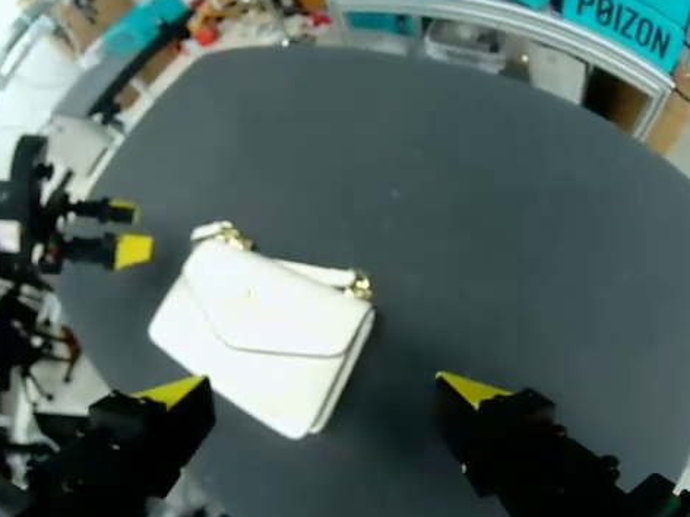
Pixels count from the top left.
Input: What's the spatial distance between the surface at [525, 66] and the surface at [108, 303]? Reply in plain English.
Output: I get 60.8 inches.
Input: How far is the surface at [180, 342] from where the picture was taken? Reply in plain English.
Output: Its depth is about 10.5 inches.
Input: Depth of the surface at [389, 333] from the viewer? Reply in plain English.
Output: The camera is 11.3 inches from the surface at [389, 333].
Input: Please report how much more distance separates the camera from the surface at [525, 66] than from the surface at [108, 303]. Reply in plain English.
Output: Approximately 22.1 inches.
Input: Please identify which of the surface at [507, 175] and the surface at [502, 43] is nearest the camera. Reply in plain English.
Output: The surface at [507, 175], by the look of it.
